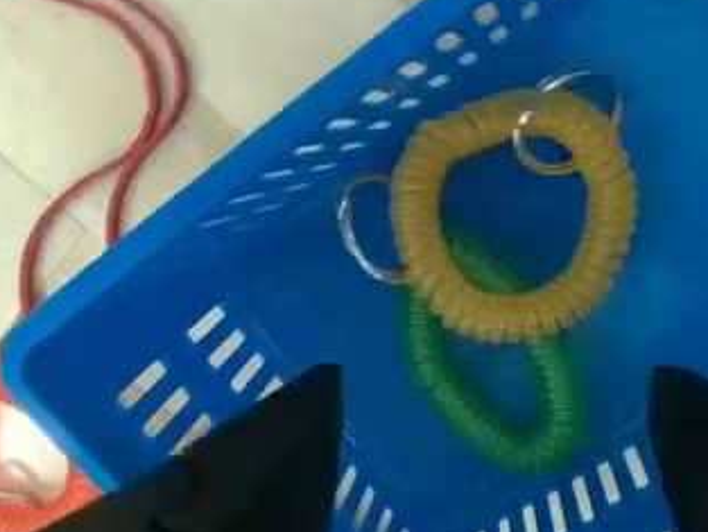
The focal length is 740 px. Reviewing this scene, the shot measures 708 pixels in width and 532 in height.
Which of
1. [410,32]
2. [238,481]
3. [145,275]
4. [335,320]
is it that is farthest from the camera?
[335,320]

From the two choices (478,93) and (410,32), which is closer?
(410,32)

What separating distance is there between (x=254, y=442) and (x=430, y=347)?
9.2cm

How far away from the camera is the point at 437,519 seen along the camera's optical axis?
0.184 meters

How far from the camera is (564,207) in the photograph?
15.7 cm

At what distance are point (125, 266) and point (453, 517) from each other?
4.34 inches

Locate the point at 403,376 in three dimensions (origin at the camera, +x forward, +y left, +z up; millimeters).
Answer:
(176, -12, -26)

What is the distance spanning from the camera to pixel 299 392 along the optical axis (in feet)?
0.307

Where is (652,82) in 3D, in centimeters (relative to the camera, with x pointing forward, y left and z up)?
(14.6, -6.2, 3.8)

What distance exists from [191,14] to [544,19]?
7.5 cm

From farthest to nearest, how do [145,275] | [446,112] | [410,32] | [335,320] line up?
1. [335,320]
2. [446,112]
3. [145,275]
4. [410,32]

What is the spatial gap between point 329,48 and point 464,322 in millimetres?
65

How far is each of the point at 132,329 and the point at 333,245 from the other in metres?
0.047

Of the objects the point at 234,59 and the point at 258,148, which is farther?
the point at 234,59

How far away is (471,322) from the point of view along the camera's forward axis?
0.151 meters

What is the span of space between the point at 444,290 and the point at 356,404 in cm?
4.5

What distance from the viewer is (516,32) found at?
5.73 inches

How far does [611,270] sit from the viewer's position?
143 mm

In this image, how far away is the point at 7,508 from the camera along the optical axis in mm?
207

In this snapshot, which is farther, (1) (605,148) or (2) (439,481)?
(2) (439,481)

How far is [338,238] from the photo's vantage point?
168 mm

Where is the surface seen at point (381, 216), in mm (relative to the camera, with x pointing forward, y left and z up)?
(165, -6, 11)

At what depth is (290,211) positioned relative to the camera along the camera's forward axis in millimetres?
163
